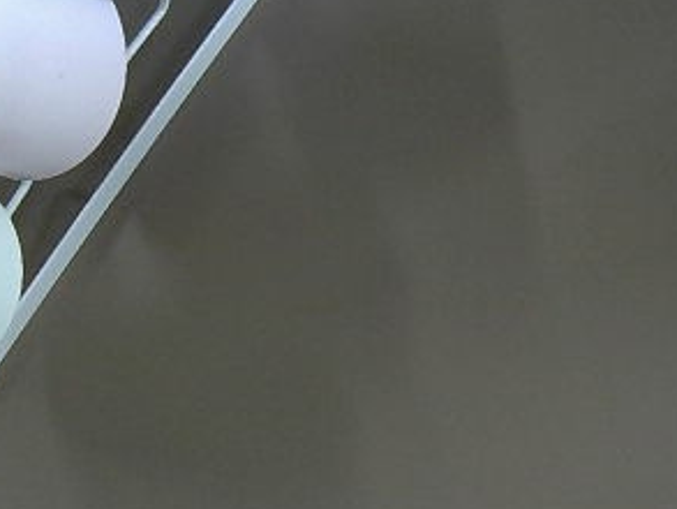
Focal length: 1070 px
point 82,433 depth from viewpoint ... 42cm
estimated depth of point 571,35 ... 43cm
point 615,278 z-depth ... 41cm
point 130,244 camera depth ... 44cm
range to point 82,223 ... 43cm
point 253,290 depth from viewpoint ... 42cm
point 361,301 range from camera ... 42cm
